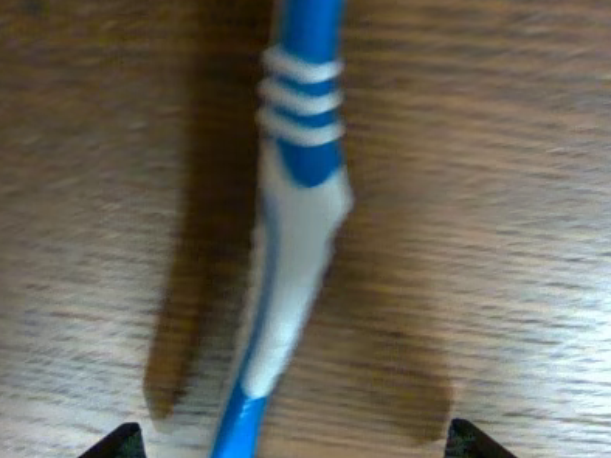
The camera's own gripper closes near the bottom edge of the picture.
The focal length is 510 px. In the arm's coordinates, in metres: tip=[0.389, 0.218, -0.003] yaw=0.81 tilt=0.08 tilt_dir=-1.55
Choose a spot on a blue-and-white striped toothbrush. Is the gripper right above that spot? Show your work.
Blue-and-white striped toothbrush: pixel (306, 201)
Going straight down, the gripper lands at: (295, 425)
Error right in the image ≈ 0.002 m
Error up in the image ≈ 0.052 m
Image right, in the arm's axes = (cos(yaw), sin(yaw)) = (cos(0.81), sin(0.81)) = (0.689, 0.724)
Image up, in the arm's axes = (-sin(yaw), cos(yaw)) = (-0.724, 0.689)
Move = error right × image right + error up × image up = 0.002 × (0.689, 0.724) + 0.052 × (-0.724, 0.689) = (-0.036, 0.037) m
Goal = tip + move = (0.389, 0.218) + (-0.036, 0.037) = (0.353, 0.255) m
Length of the move = √((-0.036)² + 0.037²) = 0.052 m
Lined up (within 0.02 m)? 0.052 ≥ 0.02, so no
